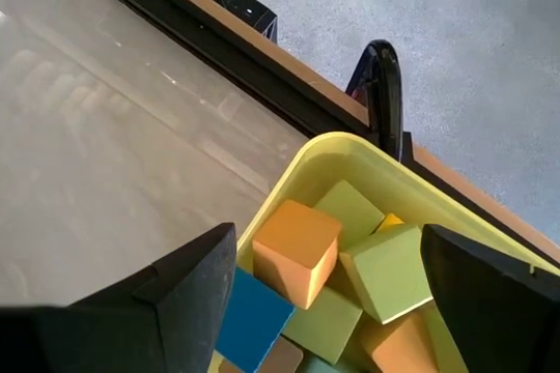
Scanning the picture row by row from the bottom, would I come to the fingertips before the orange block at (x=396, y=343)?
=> no
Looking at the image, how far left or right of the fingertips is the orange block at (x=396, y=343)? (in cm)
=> right by 3.6 centimetres
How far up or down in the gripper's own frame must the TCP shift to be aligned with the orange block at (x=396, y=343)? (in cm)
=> down by 6.3 centimetres
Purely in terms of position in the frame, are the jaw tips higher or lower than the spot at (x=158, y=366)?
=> higher
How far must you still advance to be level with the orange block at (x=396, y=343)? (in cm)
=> 2.1 centimetres
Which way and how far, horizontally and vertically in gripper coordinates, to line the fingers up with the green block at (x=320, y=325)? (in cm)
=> right by 0.2 centimetres, down by 5.7 centimetres
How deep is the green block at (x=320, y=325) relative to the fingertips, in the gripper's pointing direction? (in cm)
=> 2.5 centimetres
